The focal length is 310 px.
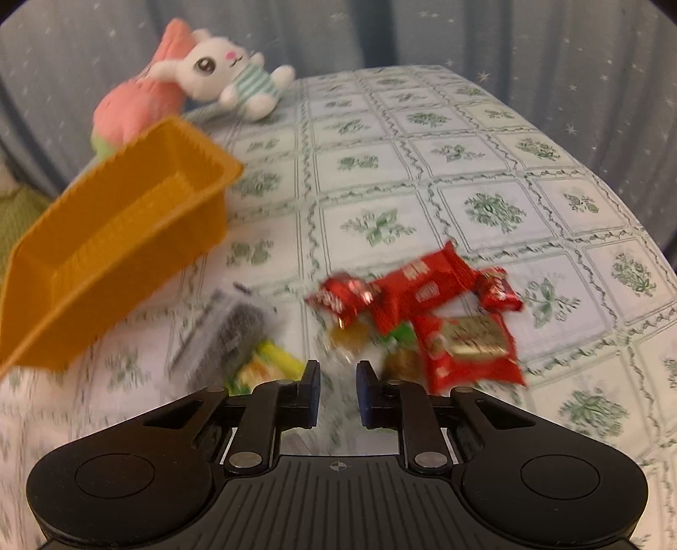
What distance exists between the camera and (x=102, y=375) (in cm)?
19.2

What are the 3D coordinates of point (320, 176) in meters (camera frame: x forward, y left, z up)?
(0.279, 0.016, 0.107)

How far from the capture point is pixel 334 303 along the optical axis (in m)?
0.183

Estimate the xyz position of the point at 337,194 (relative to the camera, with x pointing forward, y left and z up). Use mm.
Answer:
(261, 0, 84)

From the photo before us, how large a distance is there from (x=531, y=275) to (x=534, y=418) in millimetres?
157

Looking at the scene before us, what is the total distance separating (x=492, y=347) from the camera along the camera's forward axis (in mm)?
139

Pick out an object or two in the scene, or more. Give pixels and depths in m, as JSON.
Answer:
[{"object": "red-and-gold packet", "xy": [469, 347], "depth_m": 0.140}, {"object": "dark grey packet", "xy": [228, 334], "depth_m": 0.176}]

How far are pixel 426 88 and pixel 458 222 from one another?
0.312m

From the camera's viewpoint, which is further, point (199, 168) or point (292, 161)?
point (292, 161)

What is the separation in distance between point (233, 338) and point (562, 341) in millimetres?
201

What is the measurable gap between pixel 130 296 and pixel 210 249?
0.257 feet

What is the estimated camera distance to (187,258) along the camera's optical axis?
0.766 ft

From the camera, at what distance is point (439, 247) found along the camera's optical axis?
0.216 metres

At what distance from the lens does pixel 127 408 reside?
0.174m

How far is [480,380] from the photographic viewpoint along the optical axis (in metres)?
0.157

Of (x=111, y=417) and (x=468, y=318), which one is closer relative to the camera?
(x=468, y=318)

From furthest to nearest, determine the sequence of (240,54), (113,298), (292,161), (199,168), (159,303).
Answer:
(240,54)
(292,161)
(199,168)
(159,303)
(113,298)

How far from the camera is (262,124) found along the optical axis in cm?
38.0
